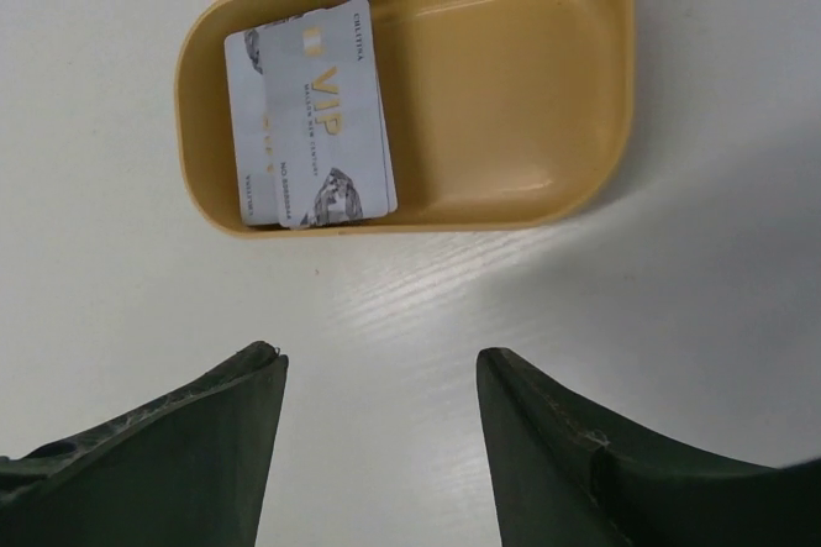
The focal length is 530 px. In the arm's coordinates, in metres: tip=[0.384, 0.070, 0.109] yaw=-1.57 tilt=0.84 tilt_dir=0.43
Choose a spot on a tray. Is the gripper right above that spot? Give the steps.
Tray: pixel (505, 73)
Spot straight below the gripper: (473, 309)
Error right in the picture: about 0.013 m
Error up in the picture: about 0.100 m
Picture right, in the arm's axes = (cos(yaw), sin(yaw)) = (cos(-1.57), sin(-1.57)) = (0.001, -1.000)
Picture up, in the arm's axes = (-sin(yaw), cos(yaw)) = (1.000, 0.001)
Move = error right * picture right + error up * picture up = 0.013 * (0.001, -1.000) + 0.100 * (1.000, 0.001) = (0.100, -0.013) m
New position = tip + move = (0.384, 0.070) + (0.100, -0.013) = (0.484, 0.057) m
Distance to move = sqrt(0.100^2 + (-0.013)^2) = 0.101 m
Lined up (within 0.02 m)? 0.101 >= 0.02, so no
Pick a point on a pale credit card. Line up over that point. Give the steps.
Pale credit card: pixel (335, 182)
Spot straight below the gripper: (473, 309)
Error right in the picture: about -0.053 m
Error up in the picture: about 0.056 m
Picture right, in the arm's axes = (cos(yaw), sin(yaw)) = (cos(-1.57), sin(-1.57)) = (0.001, -1.000)
Picture up, in the arm's axes = (-sin(yaw), cos(yaw)) = (1.000, 0.001)
Move = error right * picture right + error up * picture up = -0.053 * (0.001, -1.000) + 0.056 * (1.000, 0.001) = (0.056, 0.053) m
New position = tip + move = (0.384, 0.070) + (0.056, 0.053) = (0.440, 0.123) m
Distance to move = sqrt(0.056^2 + 0.053^2) = 0.077 m
Already lined up (within 0.02 m)? 0.077 >= 0.02, so no
